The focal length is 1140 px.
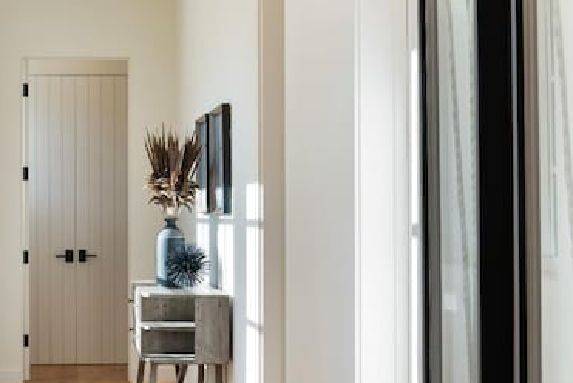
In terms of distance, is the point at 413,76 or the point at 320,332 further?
the point at 320,332

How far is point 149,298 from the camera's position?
6.06m

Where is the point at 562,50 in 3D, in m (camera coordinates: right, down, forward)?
(0.36, -0.19, 1.54)

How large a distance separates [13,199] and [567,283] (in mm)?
7344

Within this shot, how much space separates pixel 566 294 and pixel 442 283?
1.44 ft

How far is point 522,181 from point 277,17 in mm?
3525

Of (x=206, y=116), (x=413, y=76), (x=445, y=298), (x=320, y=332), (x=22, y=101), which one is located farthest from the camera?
(x=22, y=101)

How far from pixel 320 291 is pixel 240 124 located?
192 centimetres

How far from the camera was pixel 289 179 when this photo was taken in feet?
14.0

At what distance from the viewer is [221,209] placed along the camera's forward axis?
5975 mm

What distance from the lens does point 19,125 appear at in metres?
8.48

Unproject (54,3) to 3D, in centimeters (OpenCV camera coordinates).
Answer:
(-175, -142, 855)

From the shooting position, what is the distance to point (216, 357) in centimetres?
580

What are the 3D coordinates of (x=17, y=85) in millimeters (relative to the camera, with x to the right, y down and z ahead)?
(-2010, -793, 8454)

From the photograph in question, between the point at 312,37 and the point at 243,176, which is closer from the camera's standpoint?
the point at 312,37

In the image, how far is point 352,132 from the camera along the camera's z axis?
3.34 m

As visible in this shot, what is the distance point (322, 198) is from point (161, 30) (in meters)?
5.20

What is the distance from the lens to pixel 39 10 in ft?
27.9

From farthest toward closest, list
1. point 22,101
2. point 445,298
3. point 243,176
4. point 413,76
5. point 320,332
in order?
point 22,101, point 243,176, point 320,332, point 413,76, point 445,298

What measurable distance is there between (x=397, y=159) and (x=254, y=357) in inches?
84.4

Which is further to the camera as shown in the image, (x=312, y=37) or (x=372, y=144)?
(x=312, y=37)

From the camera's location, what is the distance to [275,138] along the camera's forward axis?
5005 mm

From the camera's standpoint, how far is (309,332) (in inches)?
154
